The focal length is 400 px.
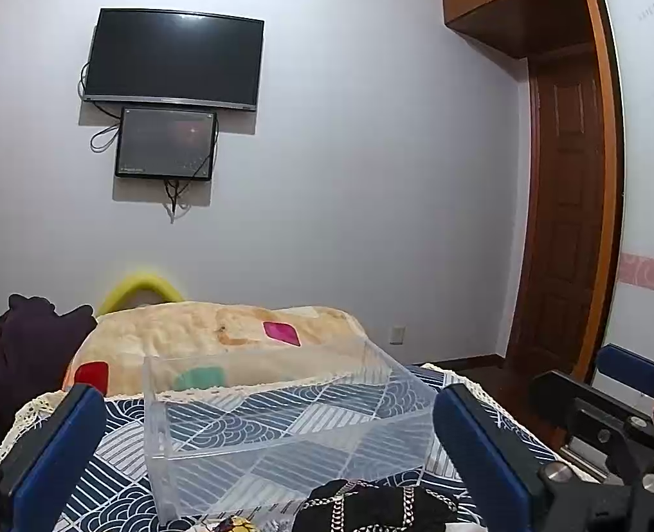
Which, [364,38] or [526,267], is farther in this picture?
[526,267]

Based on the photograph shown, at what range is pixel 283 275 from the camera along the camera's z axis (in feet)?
5.88

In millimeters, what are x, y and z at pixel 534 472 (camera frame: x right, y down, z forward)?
(49, 45, 72)

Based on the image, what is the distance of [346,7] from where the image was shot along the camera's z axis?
5.588 ft

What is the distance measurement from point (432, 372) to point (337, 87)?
158.8 cm

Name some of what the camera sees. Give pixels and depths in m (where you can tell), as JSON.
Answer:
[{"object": "blue patterned cloth", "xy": [117, 477], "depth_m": 0.278}, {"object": "dark garment", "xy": [25, 354], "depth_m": 0.607}, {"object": "clear plastic bin", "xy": [271, 425]}, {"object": "black chain-trimmed pouch", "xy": [367, 521]}, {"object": "beige folded blanket", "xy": [219, 335], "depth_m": 0.845}]

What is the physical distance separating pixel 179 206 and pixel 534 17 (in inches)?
81.92

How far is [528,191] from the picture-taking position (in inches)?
89.70

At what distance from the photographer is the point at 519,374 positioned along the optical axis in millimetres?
2275

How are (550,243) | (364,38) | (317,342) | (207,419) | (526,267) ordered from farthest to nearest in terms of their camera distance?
1. (526,267)
2. (550,243)
3. (364,38)
4. (317,342)
5. (207,419)

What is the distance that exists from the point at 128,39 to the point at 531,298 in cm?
254.7

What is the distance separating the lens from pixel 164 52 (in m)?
1.36

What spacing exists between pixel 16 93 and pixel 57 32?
1.073 ft

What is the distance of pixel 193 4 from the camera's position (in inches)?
55.94

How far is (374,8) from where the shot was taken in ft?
5.79

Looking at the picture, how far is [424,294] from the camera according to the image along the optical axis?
2135mm

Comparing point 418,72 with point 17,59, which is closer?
point 17,59

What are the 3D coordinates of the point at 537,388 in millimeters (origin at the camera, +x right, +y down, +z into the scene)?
(86, 47, 138)
